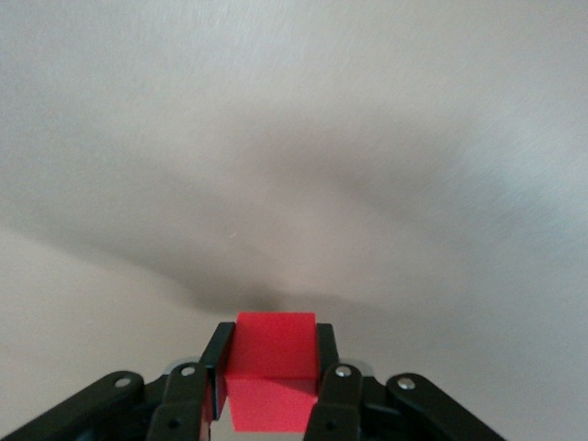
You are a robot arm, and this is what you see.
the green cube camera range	not found
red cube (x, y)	(273, 367)
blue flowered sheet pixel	can't see any blue flowered sheet
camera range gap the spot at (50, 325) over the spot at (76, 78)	51 mm
